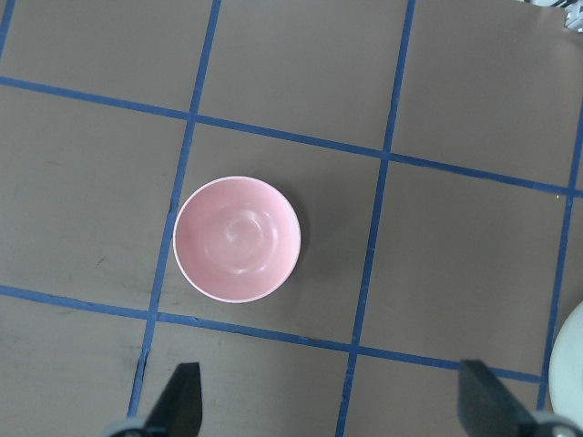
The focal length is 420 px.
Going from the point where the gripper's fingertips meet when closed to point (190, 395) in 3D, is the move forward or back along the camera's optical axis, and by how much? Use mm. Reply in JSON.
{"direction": "back", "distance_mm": 27}

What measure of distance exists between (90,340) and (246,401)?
19.2 cm

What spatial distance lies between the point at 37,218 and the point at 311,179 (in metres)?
0.322

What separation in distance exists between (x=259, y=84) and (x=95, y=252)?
278 millimetres

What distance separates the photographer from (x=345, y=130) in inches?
20.39

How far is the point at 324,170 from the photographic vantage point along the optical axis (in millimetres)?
513

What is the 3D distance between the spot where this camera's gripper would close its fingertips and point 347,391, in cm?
37.2

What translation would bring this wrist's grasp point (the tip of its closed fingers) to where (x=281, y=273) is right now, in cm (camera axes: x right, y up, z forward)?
(-2.8, -0.2, 29.5)

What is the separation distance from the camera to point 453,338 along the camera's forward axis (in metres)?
0.511

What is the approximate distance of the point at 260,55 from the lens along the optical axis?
516mm

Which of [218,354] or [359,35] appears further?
[359,35]

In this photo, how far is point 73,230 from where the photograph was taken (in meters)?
0.487

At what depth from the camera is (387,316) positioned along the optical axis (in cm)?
50.7

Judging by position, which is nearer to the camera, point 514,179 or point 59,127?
point 59,127

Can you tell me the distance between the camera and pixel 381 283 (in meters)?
0.509

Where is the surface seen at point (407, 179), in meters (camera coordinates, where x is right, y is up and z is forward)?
(0.138, 0.047, 0.520)

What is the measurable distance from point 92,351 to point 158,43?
14.62 inches

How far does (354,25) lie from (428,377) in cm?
44.1

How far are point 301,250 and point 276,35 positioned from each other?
26.7 centimetres

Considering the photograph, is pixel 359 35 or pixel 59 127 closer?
pixel 59 127

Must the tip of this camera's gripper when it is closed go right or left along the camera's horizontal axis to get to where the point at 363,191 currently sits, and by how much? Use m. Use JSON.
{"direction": "right", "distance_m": 0.071}

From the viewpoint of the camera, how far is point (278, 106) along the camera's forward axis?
20.22 inches

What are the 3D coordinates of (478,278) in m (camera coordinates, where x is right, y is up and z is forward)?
(0.225, -0.074, 0.518)

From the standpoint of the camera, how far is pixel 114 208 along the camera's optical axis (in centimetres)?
49.2

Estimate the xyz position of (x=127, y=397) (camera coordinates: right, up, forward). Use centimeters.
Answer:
(-19.1, -20.5, 48.0)
